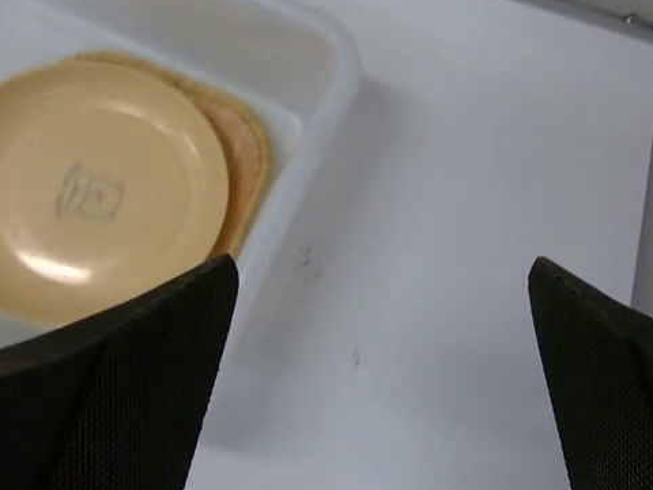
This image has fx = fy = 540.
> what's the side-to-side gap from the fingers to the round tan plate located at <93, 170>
Around 22.4 centimeters to the left.
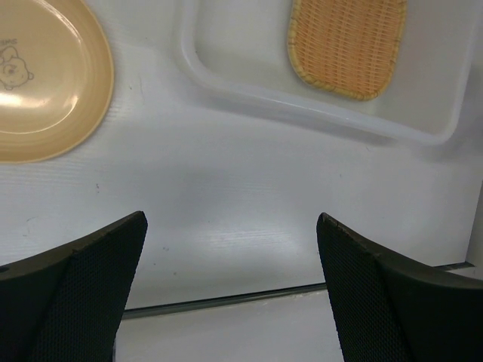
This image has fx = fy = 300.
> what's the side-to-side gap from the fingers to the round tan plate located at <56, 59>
Around 19.7 centimeters to the left.
